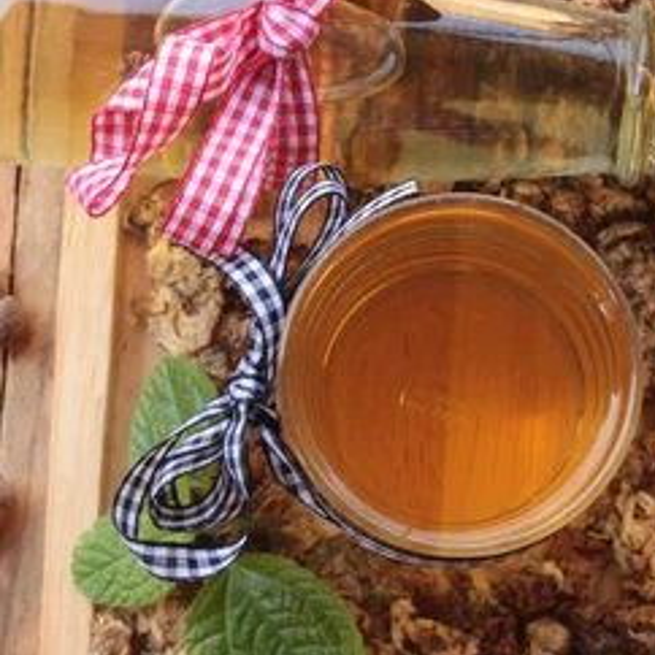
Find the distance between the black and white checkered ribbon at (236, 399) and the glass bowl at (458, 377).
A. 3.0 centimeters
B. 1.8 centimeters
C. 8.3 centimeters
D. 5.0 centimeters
D
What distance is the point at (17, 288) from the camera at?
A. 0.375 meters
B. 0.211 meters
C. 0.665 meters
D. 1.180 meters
C
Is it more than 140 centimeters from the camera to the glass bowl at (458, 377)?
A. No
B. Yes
A
